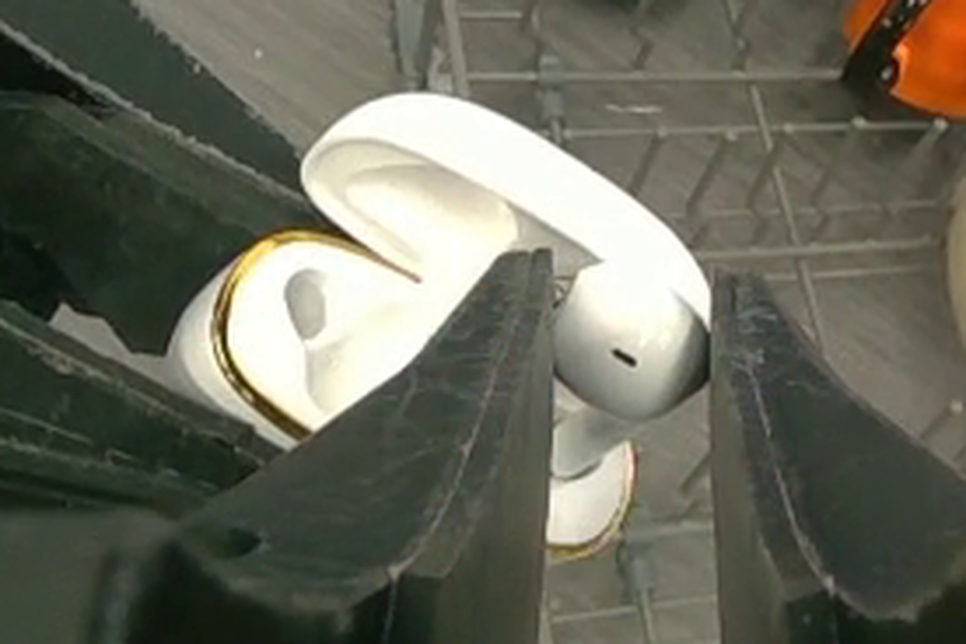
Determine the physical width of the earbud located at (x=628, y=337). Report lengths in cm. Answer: 1.7 cm
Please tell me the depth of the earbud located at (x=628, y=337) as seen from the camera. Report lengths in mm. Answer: 143 mm
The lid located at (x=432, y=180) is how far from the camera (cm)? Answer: 15.0 cm
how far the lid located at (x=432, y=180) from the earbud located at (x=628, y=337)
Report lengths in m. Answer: 0.028 m
